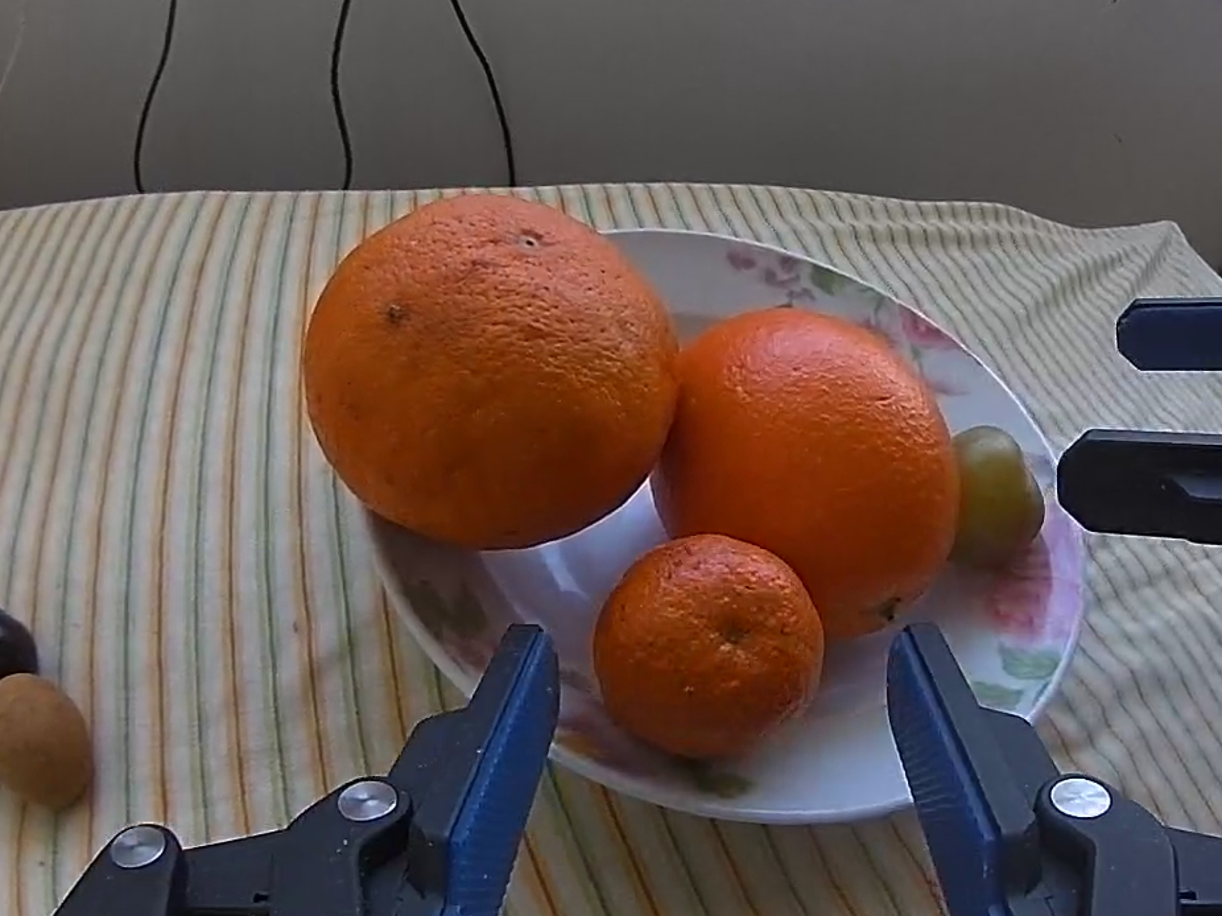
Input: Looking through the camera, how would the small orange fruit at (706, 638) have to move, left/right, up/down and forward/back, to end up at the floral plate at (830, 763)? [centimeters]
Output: 2.3 to the right, 3.2 down and 2.5 forward
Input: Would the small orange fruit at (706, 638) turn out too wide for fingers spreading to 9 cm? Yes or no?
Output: No
